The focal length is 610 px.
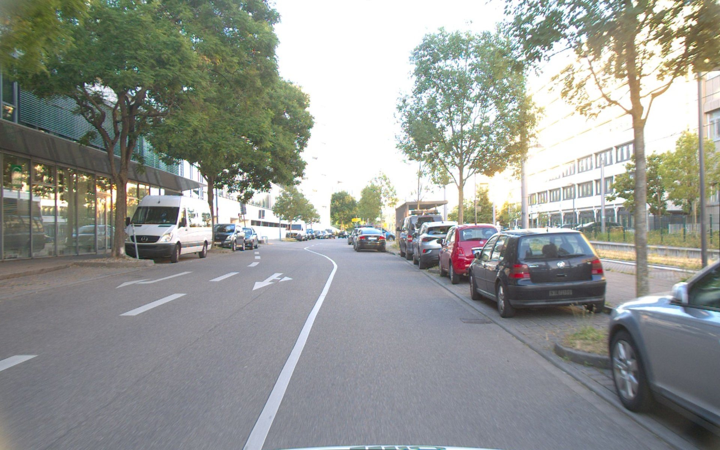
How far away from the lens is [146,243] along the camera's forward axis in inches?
882

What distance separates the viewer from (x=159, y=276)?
55.7 ft

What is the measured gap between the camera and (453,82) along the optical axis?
1805cm

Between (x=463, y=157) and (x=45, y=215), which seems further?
(x=45, y=215)

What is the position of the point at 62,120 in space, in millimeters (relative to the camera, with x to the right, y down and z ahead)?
(-12105, -3808, 24117)

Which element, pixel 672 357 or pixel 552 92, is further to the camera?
pixel 552 92

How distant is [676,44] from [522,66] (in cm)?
241

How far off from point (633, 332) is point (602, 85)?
4469 millimetres

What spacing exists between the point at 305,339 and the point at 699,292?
5024mm

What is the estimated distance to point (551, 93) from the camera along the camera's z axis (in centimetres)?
913

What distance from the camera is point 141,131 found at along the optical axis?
81.4 feet

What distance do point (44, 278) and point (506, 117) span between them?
13.7m

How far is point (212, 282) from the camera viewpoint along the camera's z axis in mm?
15519

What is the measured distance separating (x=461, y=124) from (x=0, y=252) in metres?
15.7

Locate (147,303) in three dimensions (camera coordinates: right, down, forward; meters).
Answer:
(-4.06, 1.46, 11.27)

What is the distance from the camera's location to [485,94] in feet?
60.0

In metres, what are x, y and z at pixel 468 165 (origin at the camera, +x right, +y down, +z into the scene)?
(3.55, -1.84, 20.98)

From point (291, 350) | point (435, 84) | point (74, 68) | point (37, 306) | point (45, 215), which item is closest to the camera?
point (291, 350)

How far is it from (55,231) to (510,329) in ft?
67.2

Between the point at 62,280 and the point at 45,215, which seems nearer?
the point at 62,280

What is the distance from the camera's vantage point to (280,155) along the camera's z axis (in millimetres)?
30717

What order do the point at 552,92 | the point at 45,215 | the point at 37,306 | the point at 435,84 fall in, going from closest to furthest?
the point at 552,92, the point at 37,306, the point at 435,84, the point at 45,215

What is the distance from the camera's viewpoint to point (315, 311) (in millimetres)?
10641
